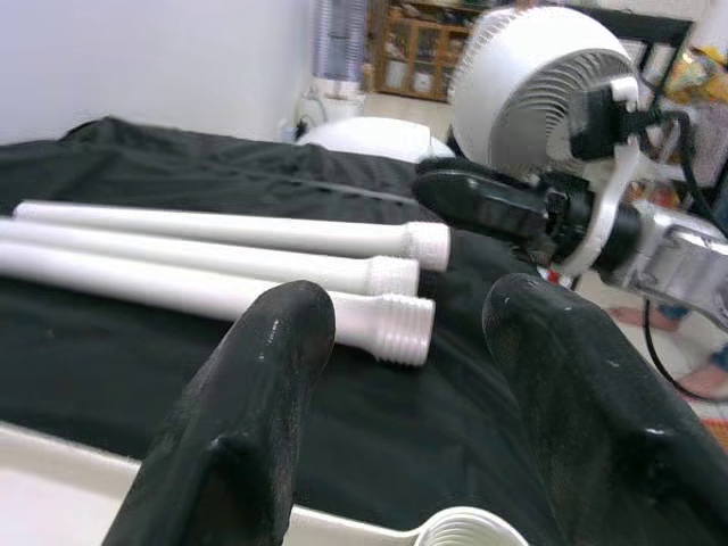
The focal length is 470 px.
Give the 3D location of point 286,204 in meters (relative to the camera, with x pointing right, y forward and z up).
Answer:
(-0.099, 0.530, 0.079)

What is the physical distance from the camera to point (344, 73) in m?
1.372

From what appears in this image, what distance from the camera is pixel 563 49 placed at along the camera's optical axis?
0.858ft

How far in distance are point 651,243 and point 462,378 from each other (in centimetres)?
14.6

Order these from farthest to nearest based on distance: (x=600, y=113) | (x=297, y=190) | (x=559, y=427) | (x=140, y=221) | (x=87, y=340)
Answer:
1. (x=297, y=190)
2. (x=140, y=221)
3. (x=87, y=340)
4. (x=600, y=113)
5. (x=559, y=427)

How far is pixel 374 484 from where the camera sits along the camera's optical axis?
0.246 m

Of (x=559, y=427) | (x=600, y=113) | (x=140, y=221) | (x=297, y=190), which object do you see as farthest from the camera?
(x=297, y=190)

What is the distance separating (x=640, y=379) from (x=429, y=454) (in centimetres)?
22.3

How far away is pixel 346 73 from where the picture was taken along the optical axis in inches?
54.06

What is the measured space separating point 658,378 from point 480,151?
270 millimetres

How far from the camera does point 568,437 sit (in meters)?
0.068

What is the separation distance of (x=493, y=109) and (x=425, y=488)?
226 millimetres

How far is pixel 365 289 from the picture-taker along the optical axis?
0.360 metres

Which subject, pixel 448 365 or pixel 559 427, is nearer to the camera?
pixel 559 427

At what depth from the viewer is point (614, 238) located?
0.278 m

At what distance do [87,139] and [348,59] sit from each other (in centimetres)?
94.5

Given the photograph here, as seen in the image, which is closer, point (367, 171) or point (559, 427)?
point (559, 427)

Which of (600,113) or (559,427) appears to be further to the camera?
(600,113)

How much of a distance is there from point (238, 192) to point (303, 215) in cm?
8.4

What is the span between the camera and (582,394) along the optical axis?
2.52 inches

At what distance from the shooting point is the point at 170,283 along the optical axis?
0.345 meters

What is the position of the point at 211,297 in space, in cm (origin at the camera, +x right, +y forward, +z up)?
(-11.9, 33.9, -1.8)

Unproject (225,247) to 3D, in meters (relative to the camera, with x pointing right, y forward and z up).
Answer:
(-0.123, 0.386, 0.021)
